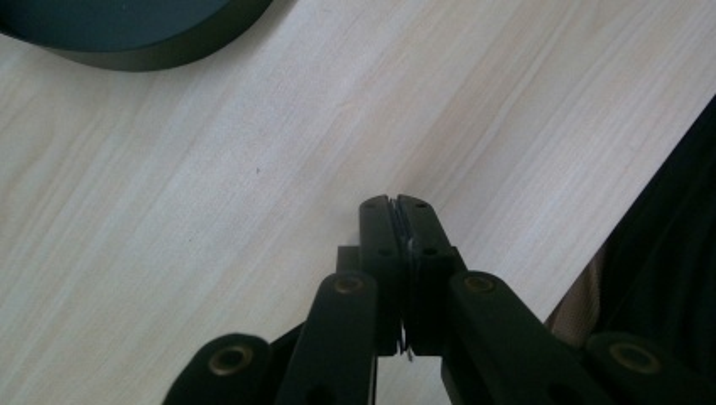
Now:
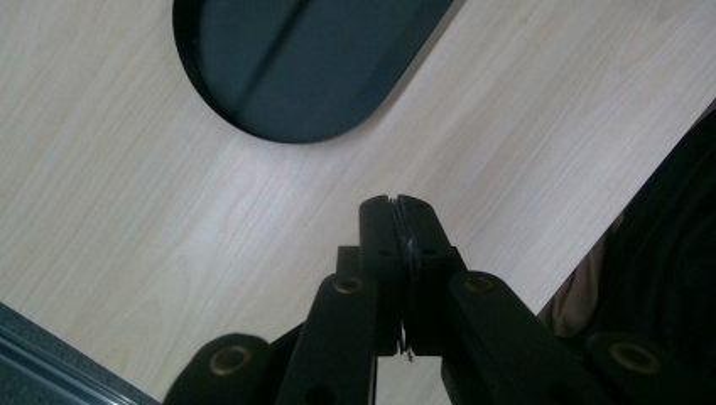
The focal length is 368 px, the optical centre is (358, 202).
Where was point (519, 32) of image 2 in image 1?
out of view
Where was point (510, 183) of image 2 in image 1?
[482, 139]
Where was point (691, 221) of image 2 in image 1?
out of view
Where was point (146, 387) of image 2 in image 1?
out of view
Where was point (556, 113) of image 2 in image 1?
[550, 31]
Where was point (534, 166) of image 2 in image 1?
[517, 113]
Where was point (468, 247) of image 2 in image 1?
hidden
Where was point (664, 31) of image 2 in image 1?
out of view
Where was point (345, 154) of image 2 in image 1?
[211, 89]
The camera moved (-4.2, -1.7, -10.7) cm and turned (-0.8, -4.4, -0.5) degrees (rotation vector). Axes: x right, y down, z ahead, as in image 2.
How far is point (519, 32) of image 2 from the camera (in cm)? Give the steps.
Match in image 1: out of view, so can't triangulate
Depth by eye ≈ 26.4 cm
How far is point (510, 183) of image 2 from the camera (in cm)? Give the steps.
Match in image 1: (482, 139)
Lens distortion: small
Corrected for the turn = (482, 139) rotated by (0.8, 4.4, 0.5) degrees = (515, 133)
Shift in y = 133 - 183 = -50 px
Pixels from centre = 133 - 202 = -69 px
Depth = (focal length · move down - pixels from centre · move ahead) / shift = (368 · (-1.7) - (-69) · (-10.7)) / (-50) = (-625.6 - 738.3) / (-50) = -1363.9 / (-50) = 27.3 cm
